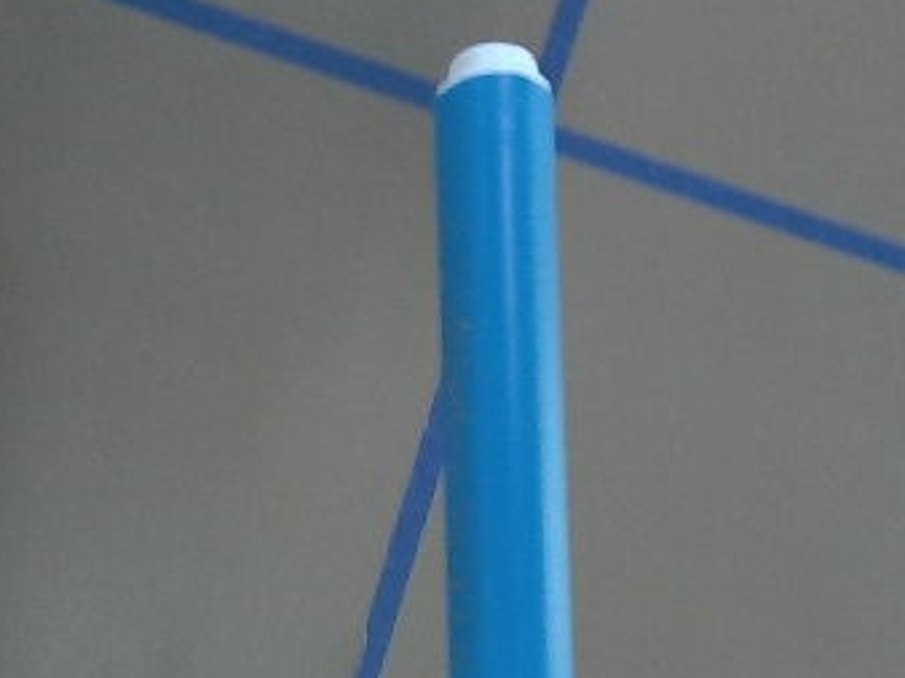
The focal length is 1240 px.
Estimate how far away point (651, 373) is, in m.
0.436
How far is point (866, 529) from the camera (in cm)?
45.7
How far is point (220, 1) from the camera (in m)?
0.399
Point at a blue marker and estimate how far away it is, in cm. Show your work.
Pixel: (510, 598)
Endpoints: (448, 556), (566, 553)
Apparent size = √((566 - 448)² + (556 - 553)²) = 118 px
True size ≈ 1.4 cm
Depth = focal length · true size / apparent size = 1240 · 1.4 / 118 = 14.7 cm
